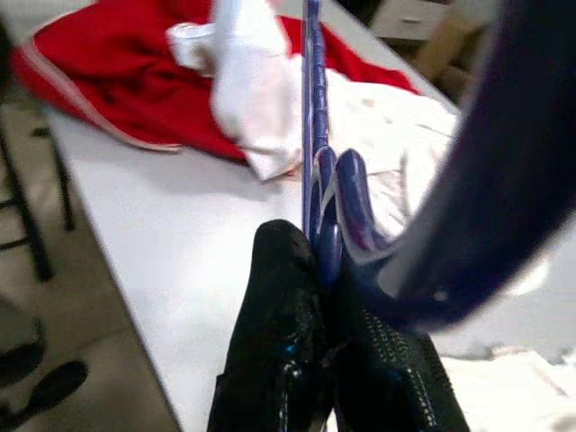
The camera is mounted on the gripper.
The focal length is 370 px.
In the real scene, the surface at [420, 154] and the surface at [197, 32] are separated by 312 millimeters, point to point.
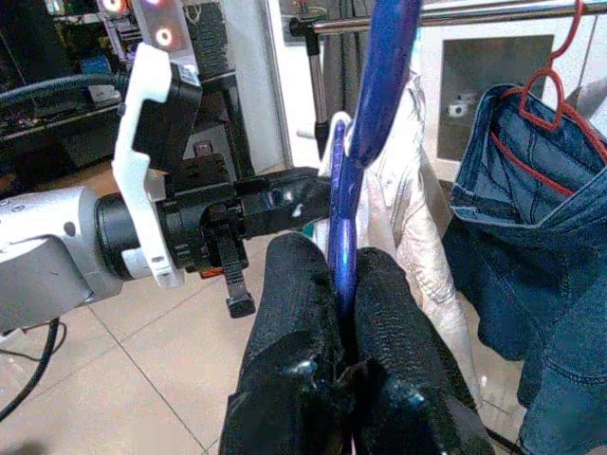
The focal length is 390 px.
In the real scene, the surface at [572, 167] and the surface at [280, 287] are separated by 466 millimeters, point to point.
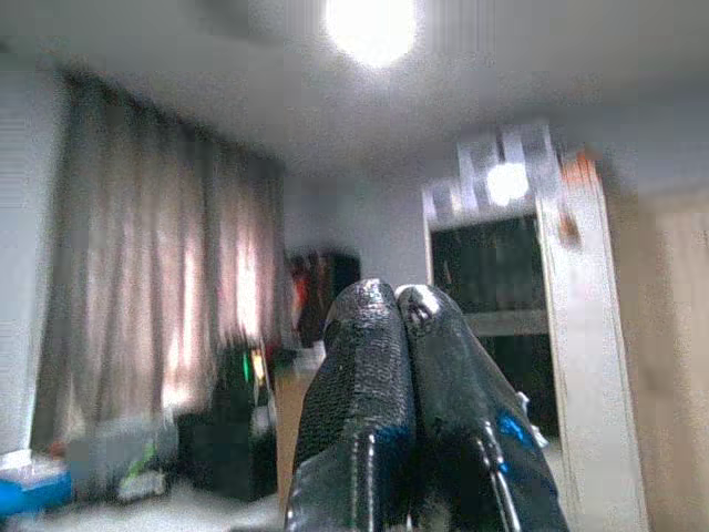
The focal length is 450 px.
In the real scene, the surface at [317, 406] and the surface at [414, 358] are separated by 19 millimeters, point to point.
